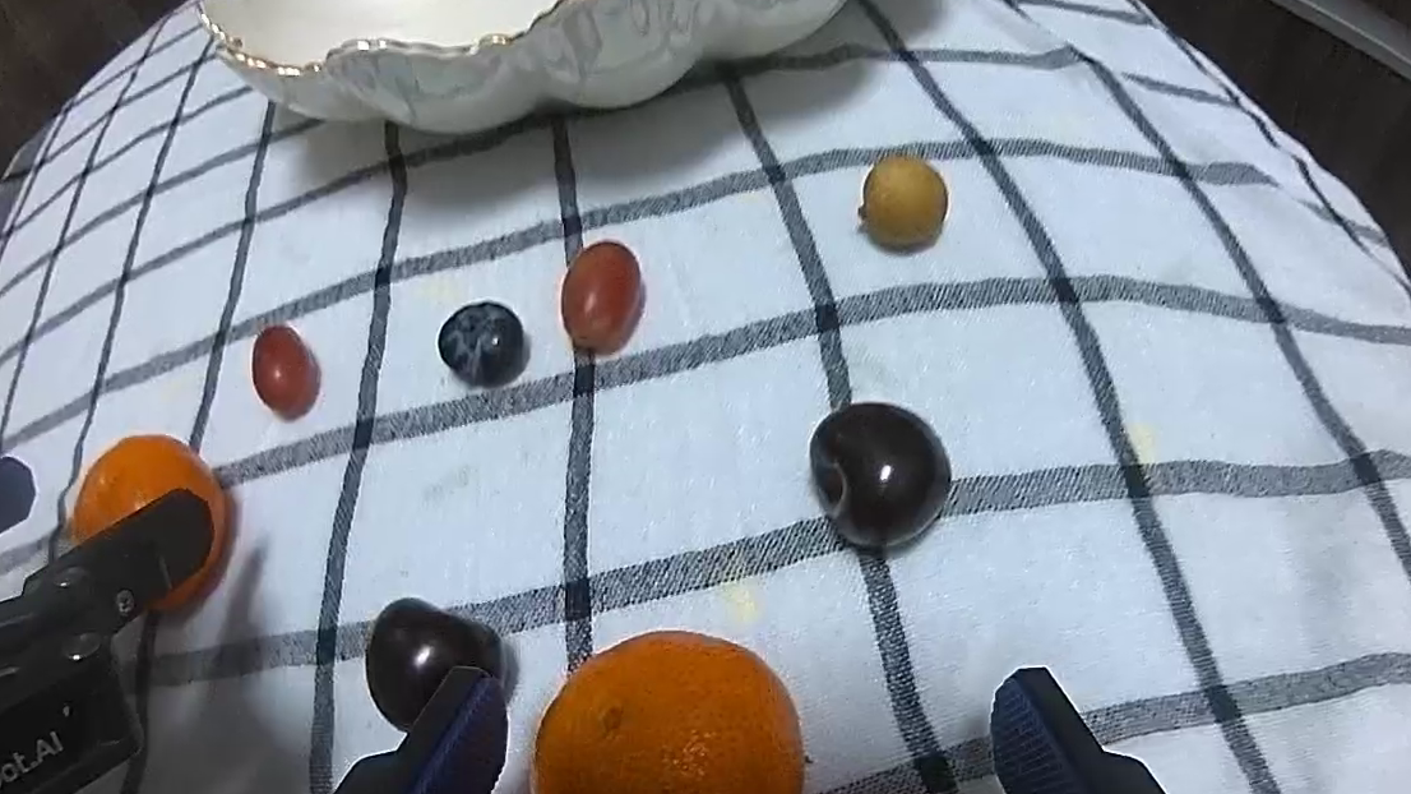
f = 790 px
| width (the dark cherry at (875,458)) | 2.5 cm |
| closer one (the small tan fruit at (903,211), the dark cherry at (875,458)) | the dark cherry |
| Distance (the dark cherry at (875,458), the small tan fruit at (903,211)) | 7.3 cm |
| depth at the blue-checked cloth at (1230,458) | 15.8 cm |
